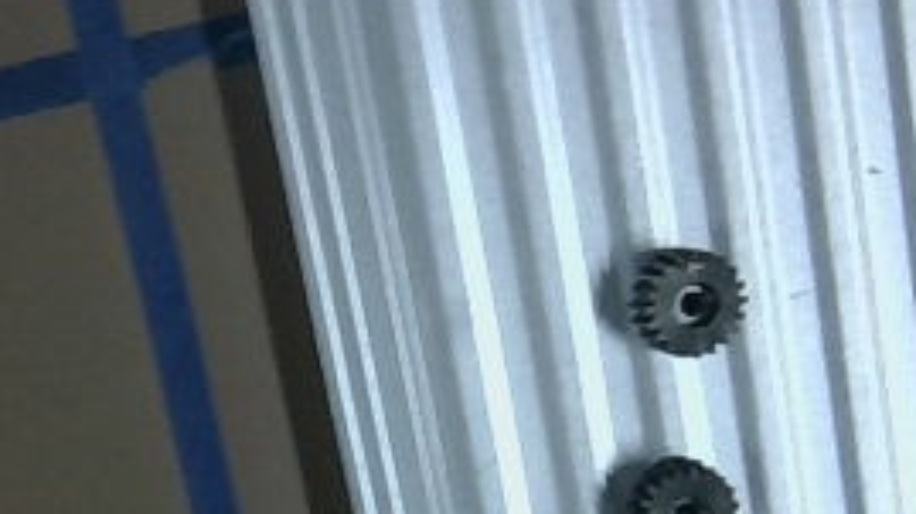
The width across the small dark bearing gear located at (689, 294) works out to 0.9 inches.
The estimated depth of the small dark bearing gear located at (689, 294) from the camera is 12.8 inches.
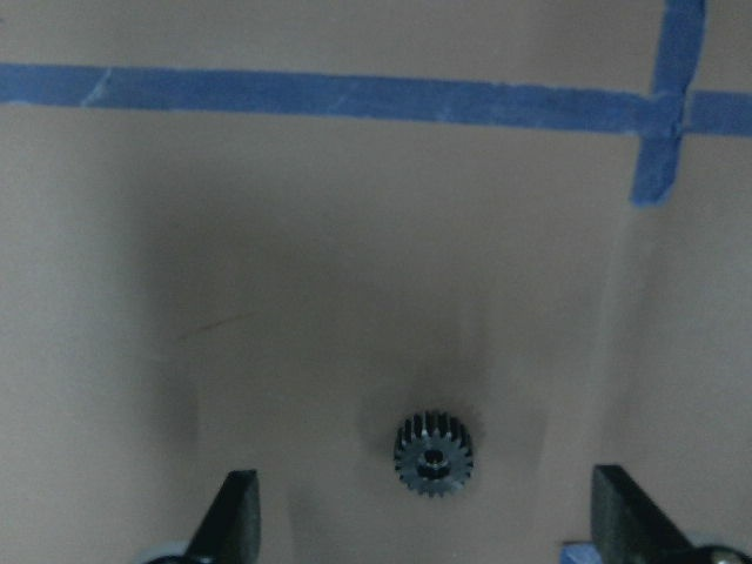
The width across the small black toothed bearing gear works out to 0.8 inches.
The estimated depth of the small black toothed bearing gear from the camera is 5.8 inches.
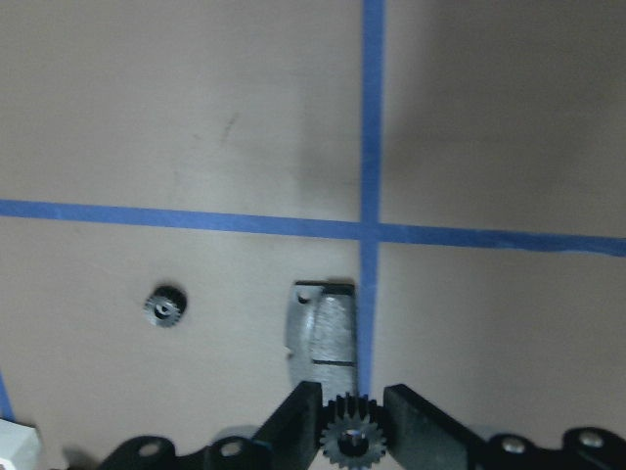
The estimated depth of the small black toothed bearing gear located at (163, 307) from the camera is 10.1 inches.
